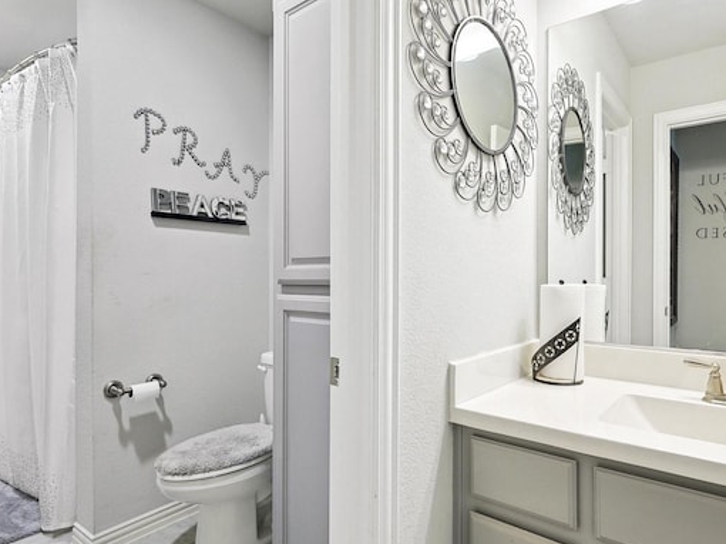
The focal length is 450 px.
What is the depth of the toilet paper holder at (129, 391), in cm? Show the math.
Edges: (103, 393), (167, 382)
Real size ≈ 26.9 cm
Apparent size = √((167 - 103)² + (393 - 382)²) = 65 px
Depth = focal length · real size / apparent size = 450 · 26.9 / 65 = 186.2 cm
